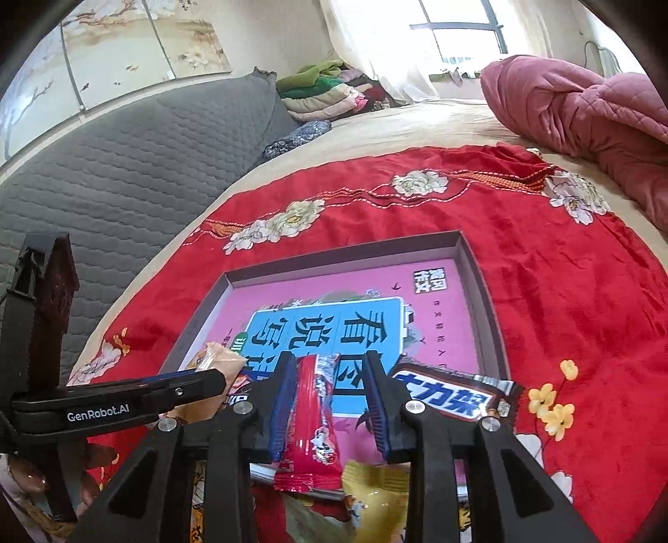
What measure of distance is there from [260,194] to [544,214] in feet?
1.948

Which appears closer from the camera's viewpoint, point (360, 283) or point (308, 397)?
point (308, 397)

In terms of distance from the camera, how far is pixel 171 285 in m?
0.420

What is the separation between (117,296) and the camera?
0.524 metres

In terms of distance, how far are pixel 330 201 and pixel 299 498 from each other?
41.6 centimetres

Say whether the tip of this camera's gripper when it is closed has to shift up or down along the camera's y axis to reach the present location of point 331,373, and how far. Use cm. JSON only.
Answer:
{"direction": "down", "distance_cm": 2.0}

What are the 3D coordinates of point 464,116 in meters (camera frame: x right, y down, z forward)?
(0.510, -0.674, 0.713)

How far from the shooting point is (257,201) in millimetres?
573

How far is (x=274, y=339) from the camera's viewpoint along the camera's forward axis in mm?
245

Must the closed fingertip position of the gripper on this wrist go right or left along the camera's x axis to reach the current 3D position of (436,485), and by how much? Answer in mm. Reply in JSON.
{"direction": "right", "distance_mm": 25}

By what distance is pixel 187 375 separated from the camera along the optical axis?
14.0 cm

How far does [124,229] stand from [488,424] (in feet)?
2.790

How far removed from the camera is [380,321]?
0.720 feet

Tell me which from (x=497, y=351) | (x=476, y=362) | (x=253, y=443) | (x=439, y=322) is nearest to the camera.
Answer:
(x=253, y=443)

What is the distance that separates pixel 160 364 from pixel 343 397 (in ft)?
0.856

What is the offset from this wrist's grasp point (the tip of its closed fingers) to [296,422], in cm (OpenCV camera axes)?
(-2.1, 3.8, 0.3)

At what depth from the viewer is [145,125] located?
1.936 feet

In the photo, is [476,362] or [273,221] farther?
[273,221]

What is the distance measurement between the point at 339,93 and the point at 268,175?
1.150 meters

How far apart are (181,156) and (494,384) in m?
1.062

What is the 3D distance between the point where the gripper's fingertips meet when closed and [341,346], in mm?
86

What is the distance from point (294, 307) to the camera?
0.272 metres

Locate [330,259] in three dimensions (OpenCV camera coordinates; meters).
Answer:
(0.000, -0.036, 0.283)

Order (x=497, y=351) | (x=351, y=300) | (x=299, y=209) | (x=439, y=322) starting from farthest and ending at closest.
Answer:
(x=299, y=209)
(x=351, y=300)
(x=439, y=322)
(x=497, y=351)

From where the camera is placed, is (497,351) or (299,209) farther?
(299,209)

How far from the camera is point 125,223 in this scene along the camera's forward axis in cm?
55.8

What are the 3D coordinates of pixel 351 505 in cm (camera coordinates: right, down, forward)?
(0.9, 9.3, 8.3)
